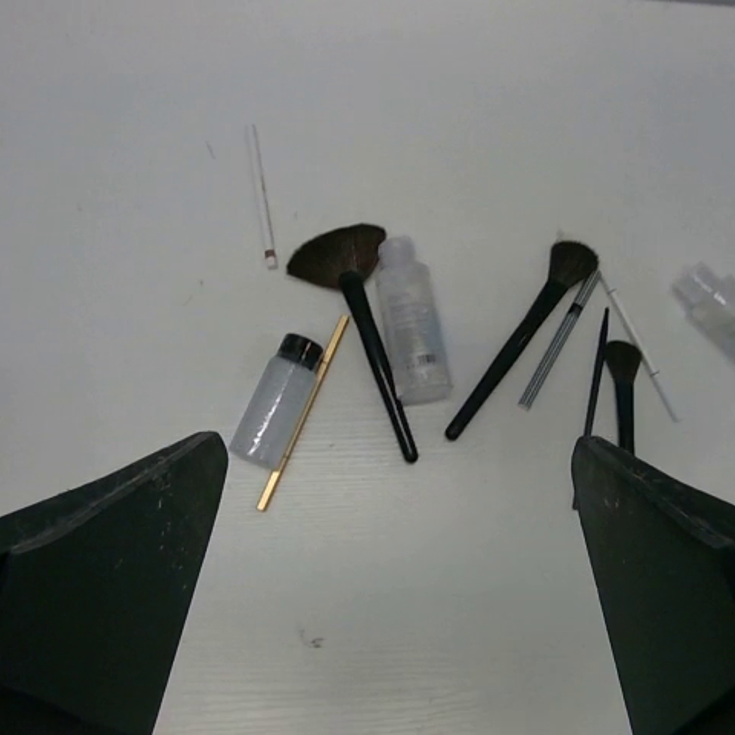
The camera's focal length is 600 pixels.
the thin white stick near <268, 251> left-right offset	113 mm left
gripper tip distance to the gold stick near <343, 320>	306 mm
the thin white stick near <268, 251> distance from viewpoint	455 mm
